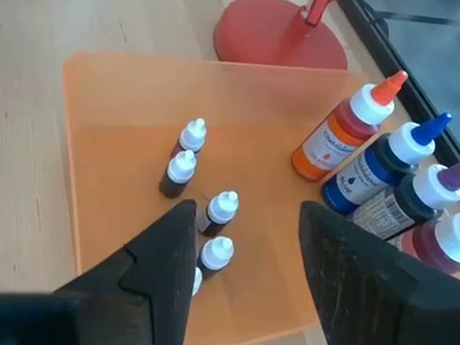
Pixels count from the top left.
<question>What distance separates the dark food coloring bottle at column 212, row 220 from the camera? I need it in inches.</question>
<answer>About 10.1 in.</answer>
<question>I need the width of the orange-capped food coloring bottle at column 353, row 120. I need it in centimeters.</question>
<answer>About 3.5 cm.</answer>
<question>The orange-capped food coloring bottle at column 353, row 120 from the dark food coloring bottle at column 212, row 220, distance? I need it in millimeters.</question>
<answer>About 133 mm.</answer>
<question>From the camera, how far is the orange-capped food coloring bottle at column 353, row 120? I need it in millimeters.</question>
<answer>About 290 mm.</answer>
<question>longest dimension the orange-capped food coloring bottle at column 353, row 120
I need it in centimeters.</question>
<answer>About 11.6 cm.</answer>
